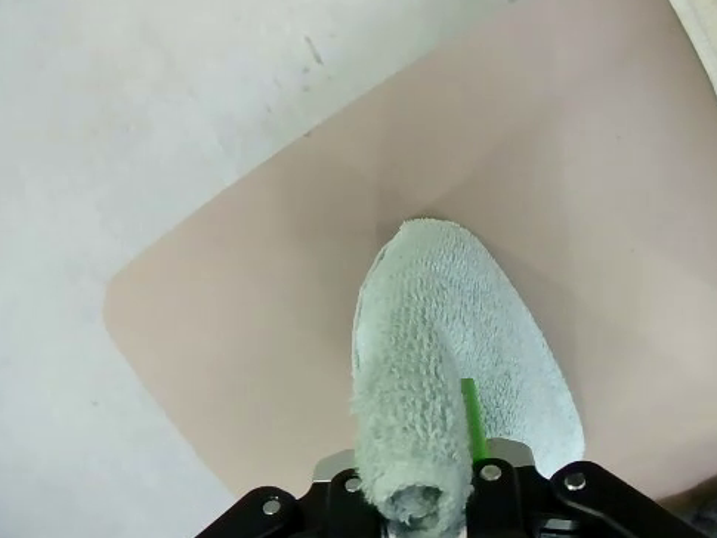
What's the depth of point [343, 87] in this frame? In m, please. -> 1.117 m
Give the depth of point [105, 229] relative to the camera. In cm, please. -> 139.3 cm
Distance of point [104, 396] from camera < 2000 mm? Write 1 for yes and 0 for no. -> 1
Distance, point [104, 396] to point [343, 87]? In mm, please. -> 1263 mm
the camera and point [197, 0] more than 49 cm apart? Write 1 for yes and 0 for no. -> 1
